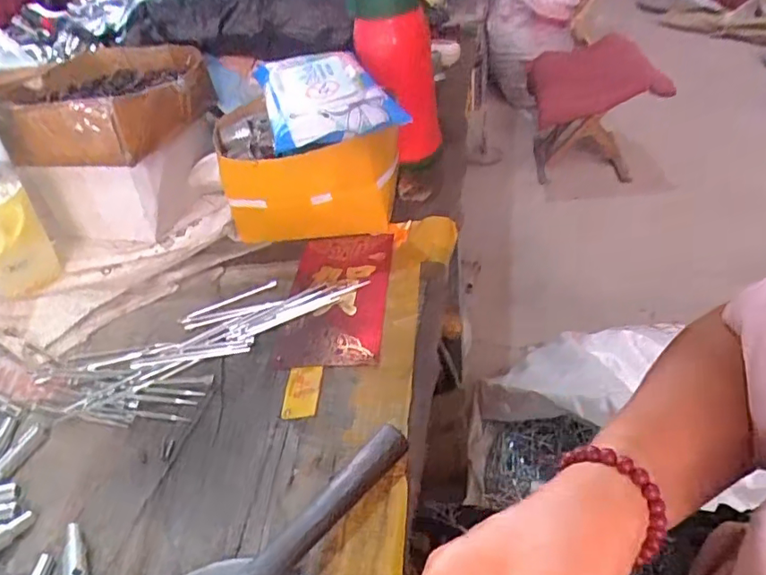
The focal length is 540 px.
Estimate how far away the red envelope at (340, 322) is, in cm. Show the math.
Opposite edges: (334, 238), (334, 366)
Real span ≈ 11.0 cm
Span in pixels = 366 − 238 = 128 px
Distance from the camera = focal length × real span / span in pixels = 540 × 11.0 / 128 = 46.4 cm
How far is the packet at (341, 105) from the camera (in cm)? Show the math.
Opposite edges: (273, 151), (411, 117)
Real span ≈ 12.7 cm
Span in pixels = √((411 − 273)² + (151 − 117)²) = 142 px
Distance from the camera = focal length × real span / span in pixels = 540 × 12.7 / 142 = 48.3 cm
